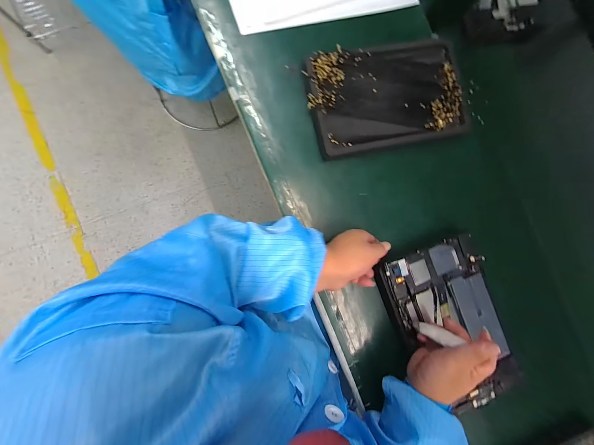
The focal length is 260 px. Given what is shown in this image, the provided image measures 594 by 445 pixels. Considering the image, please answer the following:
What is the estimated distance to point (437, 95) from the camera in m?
0.410

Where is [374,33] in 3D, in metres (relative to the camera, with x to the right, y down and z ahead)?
(0.129, -0.314, 0.431)

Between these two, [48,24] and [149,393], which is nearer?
[149,393]

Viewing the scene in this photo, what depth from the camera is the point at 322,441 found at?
106 millimetres

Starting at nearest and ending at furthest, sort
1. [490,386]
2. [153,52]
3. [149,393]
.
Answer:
[149,393] < [490,386] < [153,52]

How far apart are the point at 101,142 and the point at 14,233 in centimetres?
46.5

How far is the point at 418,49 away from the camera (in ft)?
1.355

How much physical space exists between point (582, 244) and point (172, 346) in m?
0.759

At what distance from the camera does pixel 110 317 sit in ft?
0.512

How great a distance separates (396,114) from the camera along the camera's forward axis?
40.7 centimetres

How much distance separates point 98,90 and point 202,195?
1.952 feet

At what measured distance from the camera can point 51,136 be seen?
3.326ft

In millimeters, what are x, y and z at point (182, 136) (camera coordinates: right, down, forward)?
(-474, -357, 1075)

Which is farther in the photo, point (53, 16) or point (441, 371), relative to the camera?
point (53, 16)

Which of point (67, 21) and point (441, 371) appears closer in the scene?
point (441, 371)

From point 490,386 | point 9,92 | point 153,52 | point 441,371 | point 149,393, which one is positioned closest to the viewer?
point 149,393

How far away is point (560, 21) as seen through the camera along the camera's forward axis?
519 millimetres

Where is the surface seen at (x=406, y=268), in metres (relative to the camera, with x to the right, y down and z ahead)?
(0.157, 0.066, 0.371)

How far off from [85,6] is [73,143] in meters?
0.622

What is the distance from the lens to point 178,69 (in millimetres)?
718

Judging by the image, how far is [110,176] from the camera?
41.29 inches

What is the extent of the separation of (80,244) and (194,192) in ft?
1.588

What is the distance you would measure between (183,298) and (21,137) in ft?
4.376
